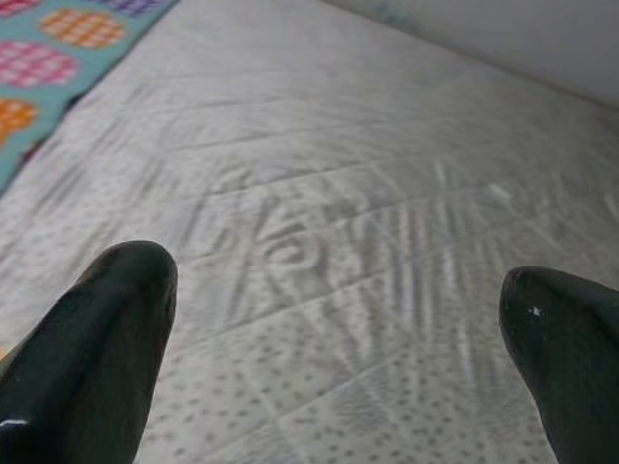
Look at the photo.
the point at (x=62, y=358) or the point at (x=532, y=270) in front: the point at (x=62, y=358)
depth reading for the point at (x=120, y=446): 7.4 cm
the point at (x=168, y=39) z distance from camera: 88.3 cm
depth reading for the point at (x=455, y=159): 89.5 cm
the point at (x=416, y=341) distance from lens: 54.8 cm
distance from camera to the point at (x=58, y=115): 64.0 cm
